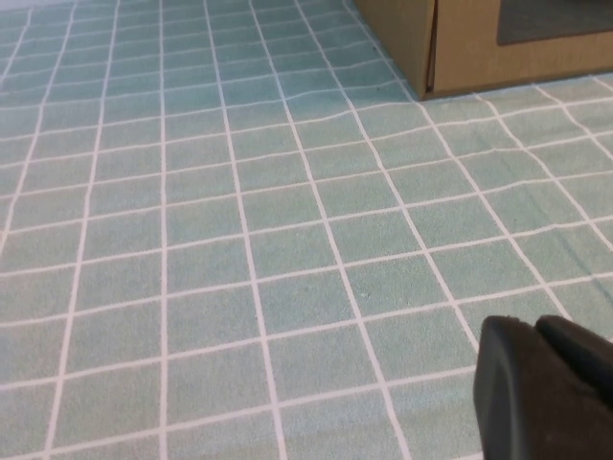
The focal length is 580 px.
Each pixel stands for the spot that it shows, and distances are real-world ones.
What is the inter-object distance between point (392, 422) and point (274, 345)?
0.067m

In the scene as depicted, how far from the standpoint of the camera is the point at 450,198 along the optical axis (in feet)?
1.152

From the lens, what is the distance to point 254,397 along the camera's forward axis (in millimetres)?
258

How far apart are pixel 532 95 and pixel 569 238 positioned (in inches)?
6.27

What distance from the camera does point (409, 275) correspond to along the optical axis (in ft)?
1.003

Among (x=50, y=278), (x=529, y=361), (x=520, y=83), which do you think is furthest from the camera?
(x=520, y=83)

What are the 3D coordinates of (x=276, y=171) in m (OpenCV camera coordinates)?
(-0.022, -0.043, 0.390)

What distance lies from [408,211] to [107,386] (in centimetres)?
18.9

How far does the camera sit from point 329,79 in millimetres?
486

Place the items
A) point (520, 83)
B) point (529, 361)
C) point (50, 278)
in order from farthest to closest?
point (520, 83) → point (50, 278) → point (529, 361)

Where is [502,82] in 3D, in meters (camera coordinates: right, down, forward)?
(0.146, -0.115, 0.441)

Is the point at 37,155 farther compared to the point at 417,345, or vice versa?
the point at 37,155

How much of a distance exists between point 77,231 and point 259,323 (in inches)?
5.66

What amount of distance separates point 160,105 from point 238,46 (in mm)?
120

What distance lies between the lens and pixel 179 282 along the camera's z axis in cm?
31.7

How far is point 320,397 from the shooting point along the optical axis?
0.835 feet

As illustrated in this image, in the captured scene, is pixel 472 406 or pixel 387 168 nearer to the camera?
pixel 472 406

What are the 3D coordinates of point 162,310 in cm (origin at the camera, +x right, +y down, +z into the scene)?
(-7.6, 3.9, 30.2)

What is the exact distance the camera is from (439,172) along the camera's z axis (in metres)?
0.373

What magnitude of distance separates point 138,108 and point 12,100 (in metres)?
0.122

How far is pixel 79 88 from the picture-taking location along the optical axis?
513 mm

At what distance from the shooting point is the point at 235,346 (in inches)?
11.03
